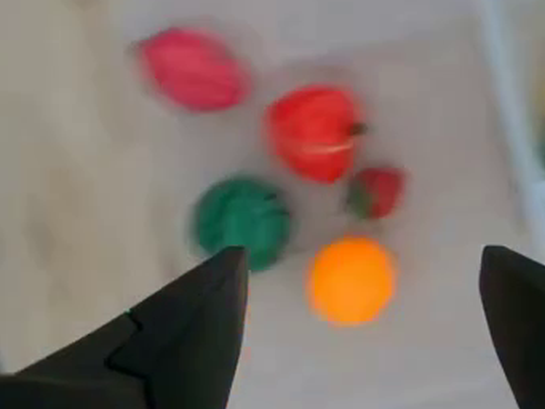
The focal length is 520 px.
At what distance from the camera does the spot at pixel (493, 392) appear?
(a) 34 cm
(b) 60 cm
a
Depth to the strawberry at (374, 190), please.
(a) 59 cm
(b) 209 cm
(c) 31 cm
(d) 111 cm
c
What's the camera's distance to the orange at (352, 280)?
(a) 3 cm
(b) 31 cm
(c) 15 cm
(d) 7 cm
b
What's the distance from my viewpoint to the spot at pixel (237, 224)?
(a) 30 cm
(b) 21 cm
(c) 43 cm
a
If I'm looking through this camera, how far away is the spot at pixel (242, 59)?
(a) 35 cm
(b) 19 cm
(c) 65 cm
a
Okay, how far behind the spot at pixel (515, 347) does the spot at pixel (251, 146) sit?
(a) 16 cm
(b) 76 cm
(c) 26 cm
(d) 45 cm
c
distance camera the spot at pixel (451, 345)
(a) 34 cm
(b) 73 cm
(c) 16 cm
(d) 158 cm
a
